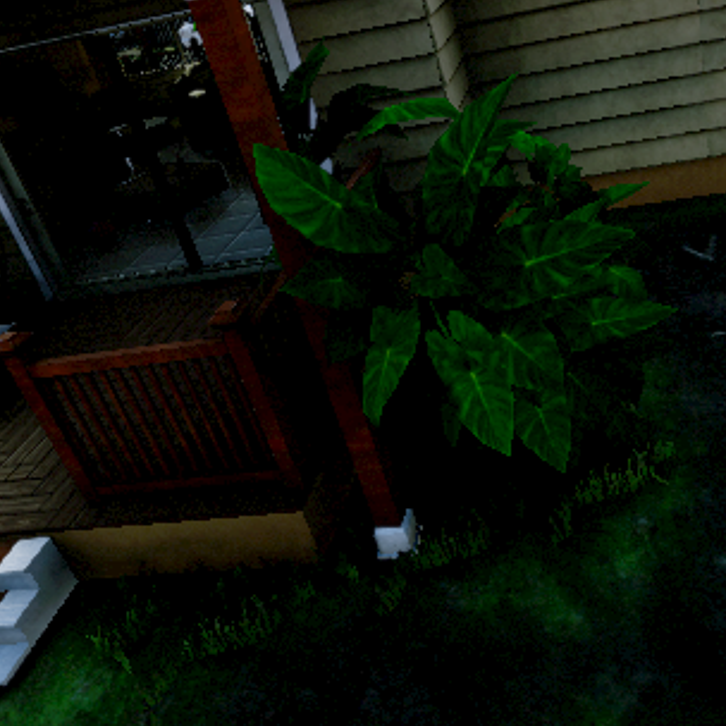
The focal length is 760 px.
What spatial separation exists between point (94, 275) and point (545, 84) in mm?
4617

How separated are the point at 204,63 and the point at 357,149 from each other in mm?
8706

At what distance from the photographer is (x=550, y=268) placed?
2340mm

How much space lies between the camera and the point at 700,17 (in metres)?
5.67

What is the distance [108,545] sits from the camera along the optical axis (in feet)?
14.3

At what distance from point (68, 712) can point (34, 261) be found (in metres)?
4.51

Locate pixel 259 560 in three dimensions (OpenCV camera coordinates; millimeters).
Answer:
(-482, 990, 4173)

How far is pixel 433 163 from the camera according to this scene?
2.38 m

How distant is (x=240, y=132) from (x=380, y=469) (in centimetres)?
166

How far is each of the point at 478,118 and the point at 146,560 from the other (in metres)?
3.09

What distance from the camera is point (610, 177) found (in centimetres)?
661

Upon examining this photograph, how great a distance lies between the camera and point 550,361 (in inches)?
97.2

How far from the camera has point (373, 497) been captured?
12.4ft

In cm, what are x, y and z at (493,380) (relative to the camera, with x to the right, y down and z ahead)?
(45, 5, 251)

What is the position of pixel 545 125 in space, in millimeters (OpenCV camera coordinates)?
(1659, -2129, 6472)

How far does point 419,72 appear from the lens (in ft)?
17.9

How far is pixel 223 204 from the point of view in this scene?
8772mm
